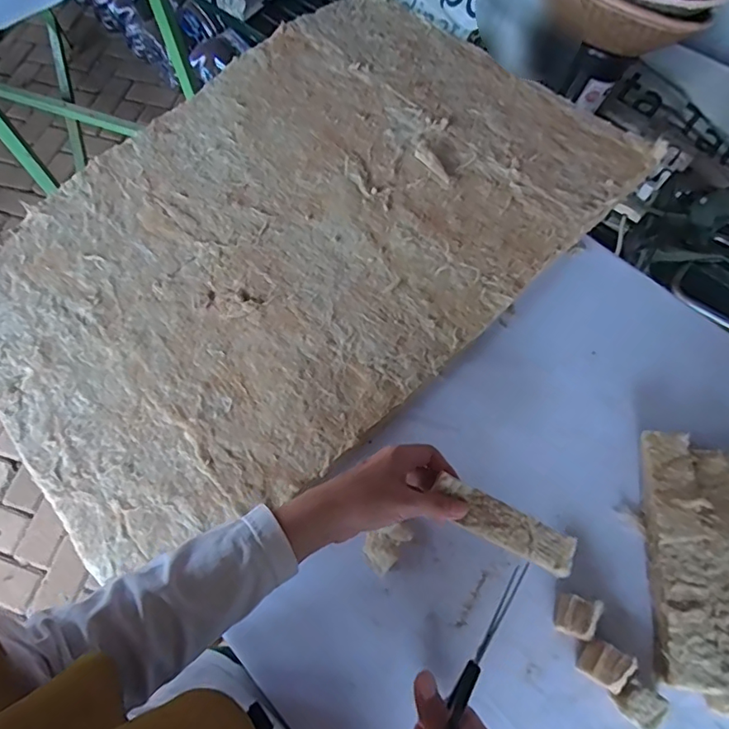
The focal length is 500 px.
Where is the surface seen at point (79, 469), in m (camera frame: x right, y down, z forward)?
(-0.292, 0.107, 0.501)

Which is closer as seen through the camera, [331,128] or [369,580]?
[369,580]

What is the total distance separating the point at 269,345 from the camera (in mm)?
551

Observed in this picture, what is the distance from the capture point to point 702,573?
457 mm

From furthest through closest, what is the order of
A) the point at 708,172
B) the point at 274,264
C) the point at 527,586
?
the point at 708,172, the point at 274,264, the point at 527,586

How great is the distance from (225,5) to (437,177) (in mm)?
1386

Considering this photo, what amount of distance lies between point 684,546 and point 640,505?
0.162 feet

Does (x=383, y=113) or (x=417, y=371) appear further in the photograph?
(x=383, y=113)

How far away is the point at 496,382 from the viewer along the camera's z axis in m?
0.560

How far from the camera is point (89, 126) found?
187.3cm

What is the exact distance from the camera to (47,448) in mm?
508

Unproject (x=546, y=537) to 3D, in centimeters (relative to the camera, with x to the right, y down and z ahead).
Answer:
(14.6, 13.9, 41.2)

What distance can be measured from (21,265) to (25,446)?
233mm

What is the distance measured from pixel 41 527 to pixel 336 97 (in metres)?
1.211

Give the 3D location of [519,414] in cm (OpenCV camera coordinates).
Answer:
(16.7, 5.4, 55.0)

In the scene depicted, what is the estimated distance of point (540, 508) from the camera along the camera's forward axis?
511mm

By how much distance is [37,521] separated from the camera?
121.8 cm

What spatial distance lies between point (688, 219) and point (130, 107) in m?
2.130

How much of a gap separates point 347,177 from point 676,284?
2.736 ft

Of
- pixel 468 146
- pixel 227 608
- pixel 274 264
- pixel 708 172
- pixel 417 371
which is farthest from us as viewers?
pixel 708 172

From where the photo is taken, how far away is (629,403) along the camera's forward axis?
547 mm

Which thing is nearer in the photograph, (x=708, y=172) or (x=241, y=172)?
(x=241, y=172)

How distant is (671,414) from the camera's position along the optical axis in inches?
21.19
